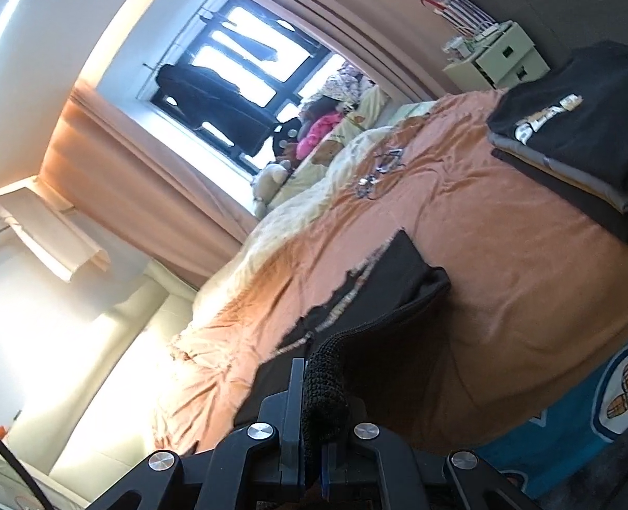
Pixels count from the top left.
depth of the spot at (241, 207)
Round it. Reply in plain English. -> It's about 2.0 metres away.
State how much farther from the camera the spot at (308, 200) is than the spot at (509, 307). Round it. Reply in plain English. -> The spot at (308, 200) sits 1.3 metres further back.
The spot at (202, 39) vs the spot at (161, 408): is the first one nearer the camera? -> Nope.
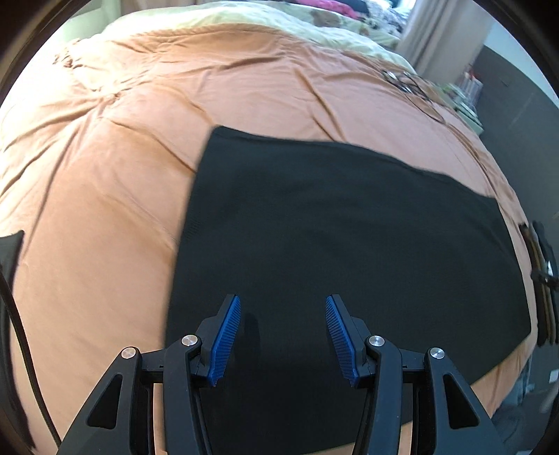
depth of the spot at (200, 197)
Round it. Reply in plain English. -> It's about 0.2 metres away.
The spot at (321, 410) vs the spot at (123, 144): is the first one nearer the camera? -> Yep.
